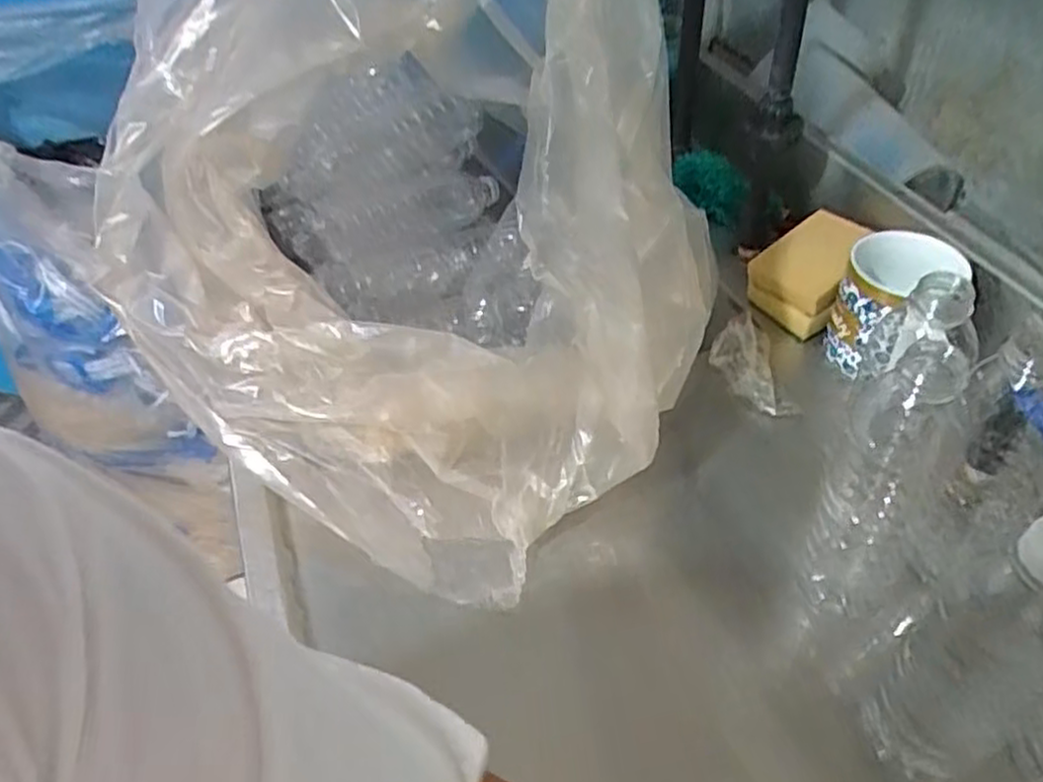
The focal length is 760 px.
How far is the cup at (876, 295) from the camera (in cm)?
63.4
